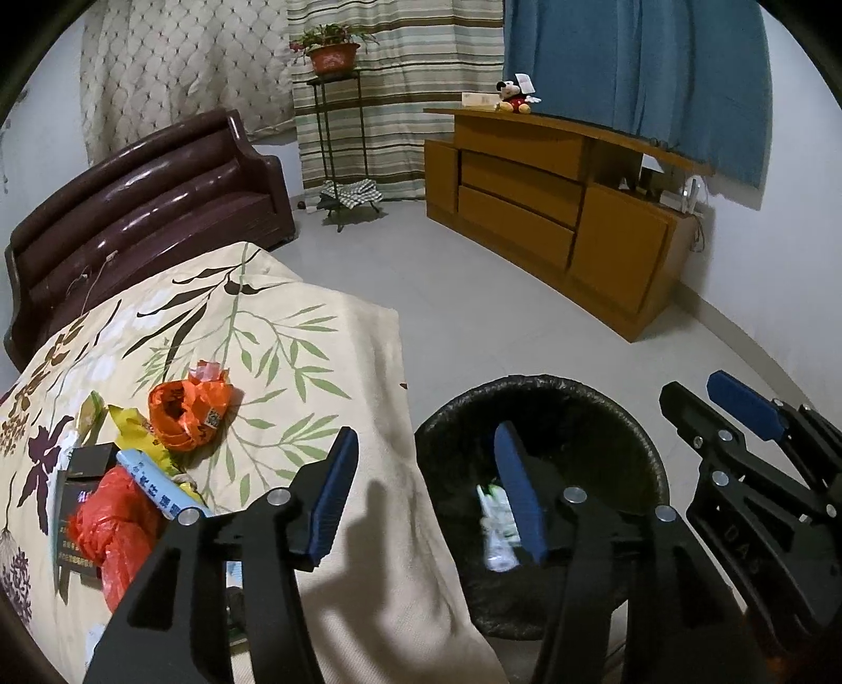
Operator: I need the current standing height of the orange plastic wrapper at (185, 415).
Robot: 33 millimeters.
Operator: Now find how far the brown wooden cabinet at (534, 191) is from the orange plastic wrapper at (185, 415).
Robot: 1285 millimeters.
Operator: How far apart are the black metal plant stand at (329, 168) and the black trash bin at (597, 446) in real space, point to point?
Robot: 2125 millimeters.
